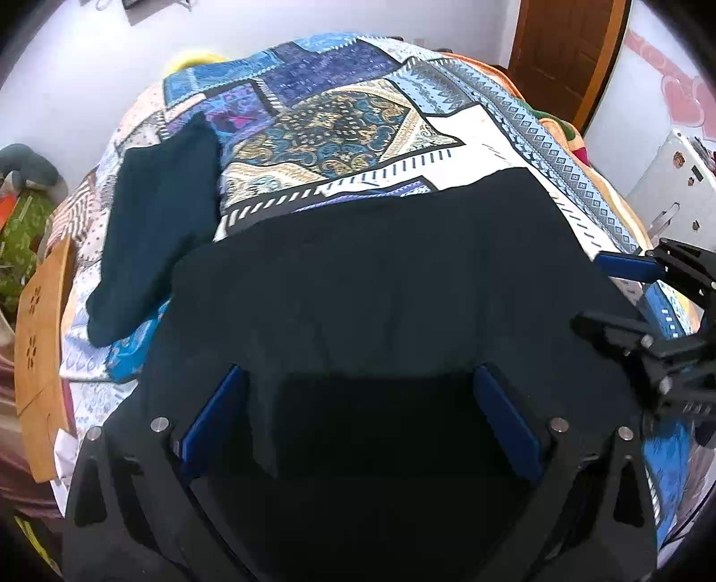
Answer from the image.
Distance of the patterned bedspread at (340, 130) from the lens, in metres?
Roughly 0.247 m from the viewpoint.
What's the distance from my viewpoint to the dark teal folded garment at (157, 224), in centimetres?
It's roughly 23.6 cm from the lens.
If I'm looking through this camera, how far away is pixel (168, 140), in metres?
0.316 m, roughly.
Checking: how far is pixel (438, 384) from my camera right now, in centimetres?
Around 10.7 cm.
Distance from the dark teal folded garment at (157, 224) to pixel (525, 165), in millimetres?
416 mm
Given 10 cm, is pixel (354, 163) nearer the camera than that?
nope
